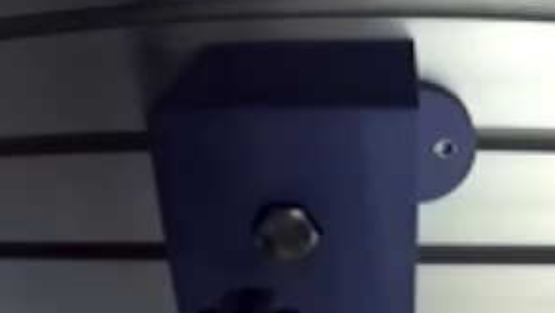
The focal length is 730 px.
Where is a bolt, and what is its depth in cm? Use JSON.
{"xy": [286, 230], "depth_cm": 20.3}
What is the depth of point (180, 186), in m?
0.200
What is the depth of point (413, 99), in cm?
19.2
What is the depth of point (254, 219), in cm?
20.4
